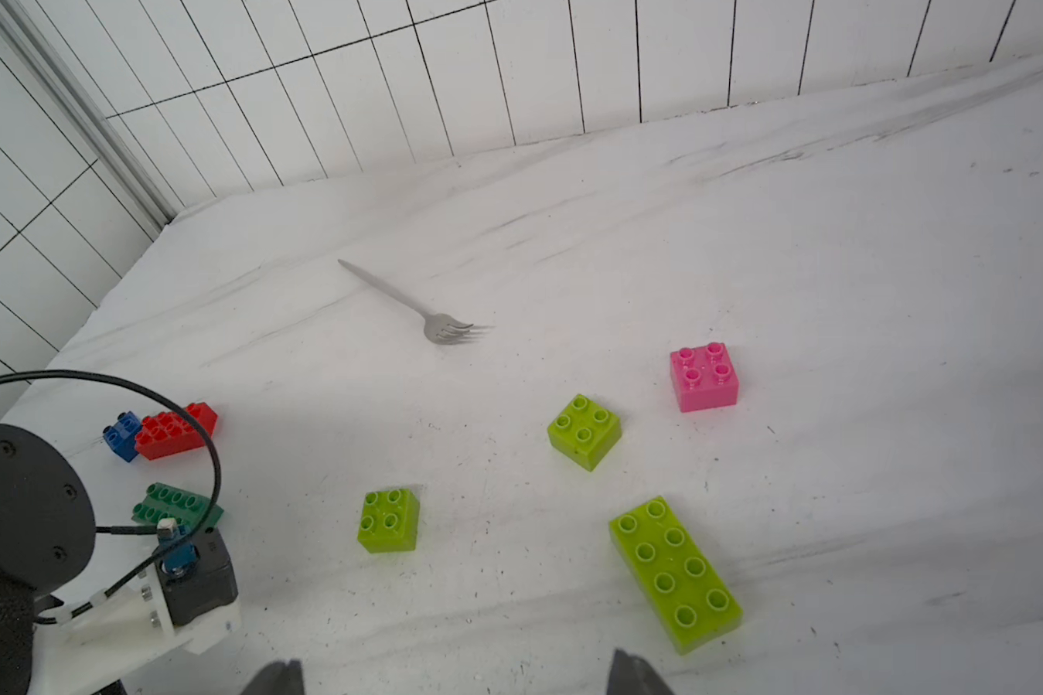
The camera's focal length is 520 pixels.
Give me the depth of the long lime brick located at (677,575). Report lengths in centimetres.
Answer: Roughly 25.2 centimetres.
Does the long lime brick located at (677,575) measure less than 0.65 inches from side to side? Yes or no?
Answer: No.
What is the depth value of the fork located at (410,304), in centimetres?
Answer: 47.3 centimetres from the camera.
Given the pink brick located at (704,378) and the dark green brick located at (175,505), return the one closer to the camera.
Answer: The nearer one is the pink brick.
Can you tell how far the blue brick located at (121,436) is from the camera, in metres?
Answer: Its depth is about 0.463 metres.
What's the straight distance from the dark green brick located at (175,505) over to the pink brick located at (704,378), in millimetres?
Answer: 379 millimetres
